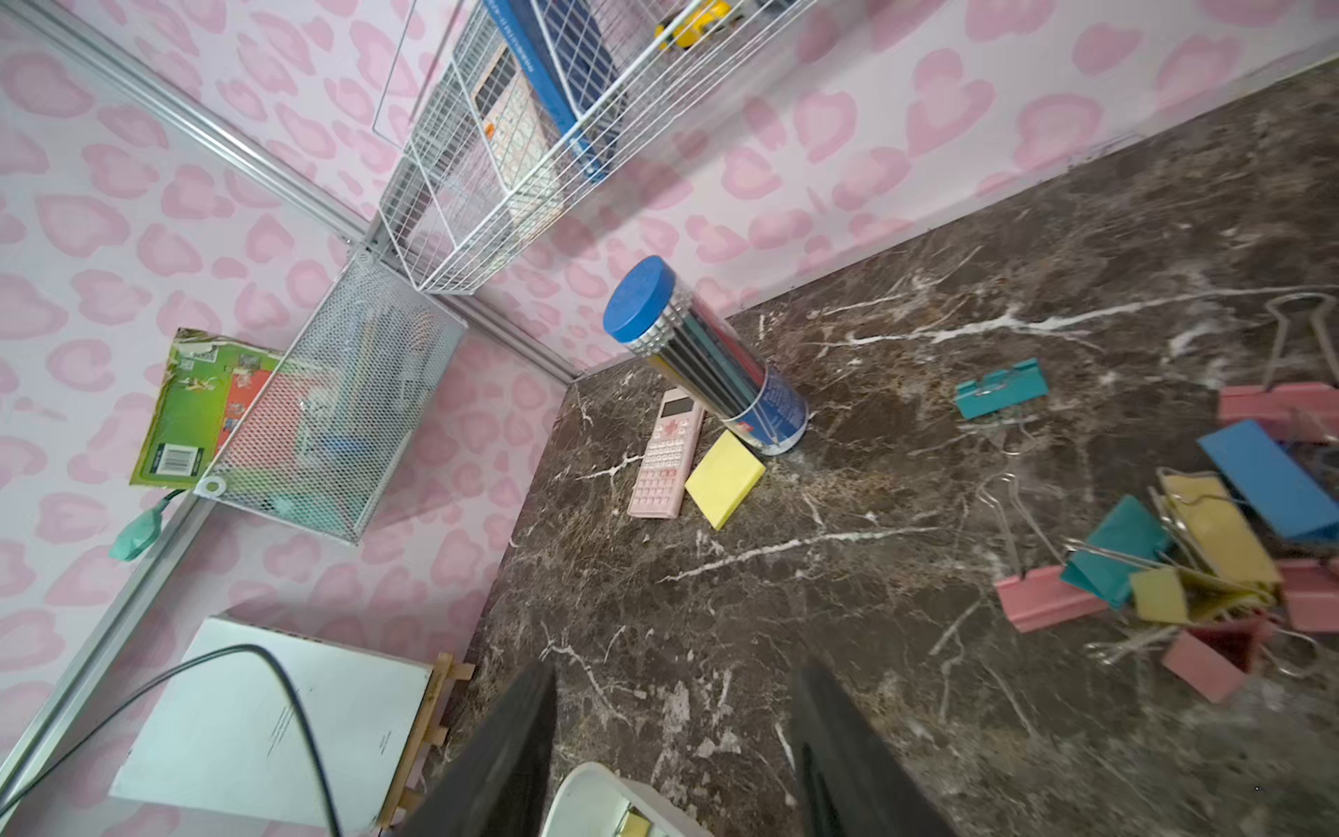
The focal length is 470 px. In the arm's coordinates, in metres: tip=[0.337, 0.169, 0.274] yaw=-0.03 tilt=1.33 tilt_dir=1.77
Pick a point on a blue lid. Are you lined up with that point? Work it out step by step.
Blue lid: at (644, 291)
Spot straight below the gripper: (1040, 822)
Offset right in the picture ≈ -0.069 m
Offset up in the picture ≈ 0.275 m
Picture right, in the arm's axes = (cos(yaw), sin(yaw)) = (cos(-0.03), sin(-0.03)) = (1.000, -0.030)
Picture up, in the arm's axes = (-sin(yaw), cos(yaw)) = (0.030, 1.000)
Move = offset right × picture right + offset up × picture up = -0.069 × (1.000, -0.030) + 0.275 × (0.030, 1.000) = (-0.061, 0.277) m
Goal = tip + move = (0.337, 0.169) + (-0.061, 0.277) = (0.276, 0.446) m
Distance to move = √((-0.061)² + 0.277²) = 0.284 m
Lined up (within 0.02 m)? 0.284 ≥ 0.02, so no
